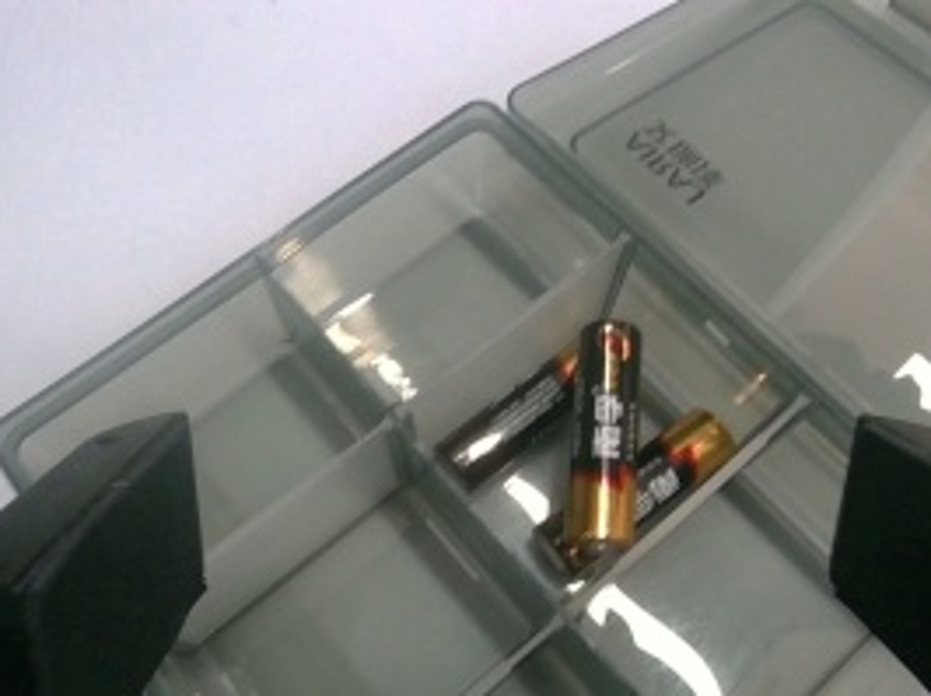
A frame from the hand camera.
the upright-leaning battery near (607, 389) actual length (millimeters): 51
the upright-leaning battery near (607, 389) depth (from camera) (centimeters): 16
